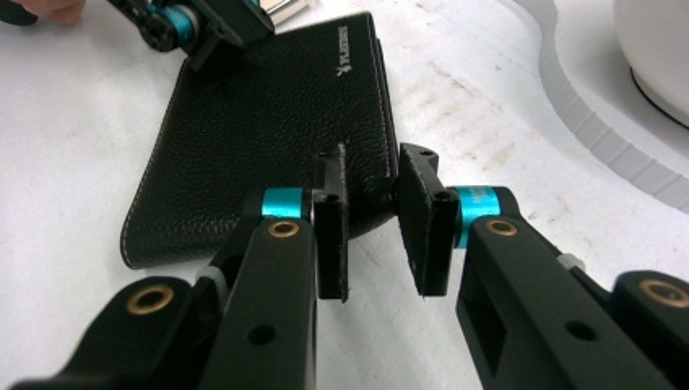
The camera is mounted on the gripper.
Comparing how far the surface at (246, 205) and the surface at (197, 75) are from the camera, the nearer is the surface at (246, 205).
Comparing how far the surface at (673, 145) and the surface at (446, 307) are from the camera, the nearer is the surface at (446, 307).
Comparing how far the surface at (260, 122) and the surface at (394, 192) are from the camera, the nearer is the surface at (394, 192).
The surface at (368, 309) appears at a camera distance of 12.2 centimeters.
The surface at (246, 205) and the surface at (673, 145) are 17.3 centimeters apart.
